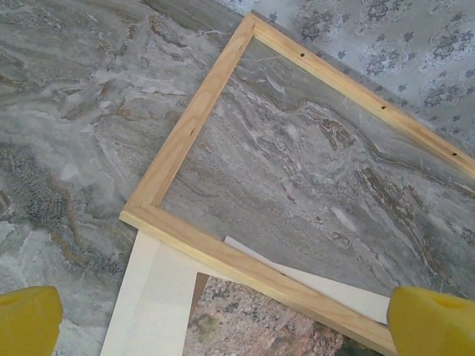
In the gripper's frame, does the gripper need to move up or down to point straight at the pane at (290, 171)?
Move the gripper down.

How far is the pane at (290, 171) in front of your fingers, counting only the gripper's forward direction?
The pane at (290, 171) is 24.1 cm ahead.

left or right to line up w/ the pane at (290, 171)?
Right, no doubt.

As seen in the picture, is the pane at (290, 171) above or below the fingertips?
In the picture, the pane at (290, 171) is above the fingertips.

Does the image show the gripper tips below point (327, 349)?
No.

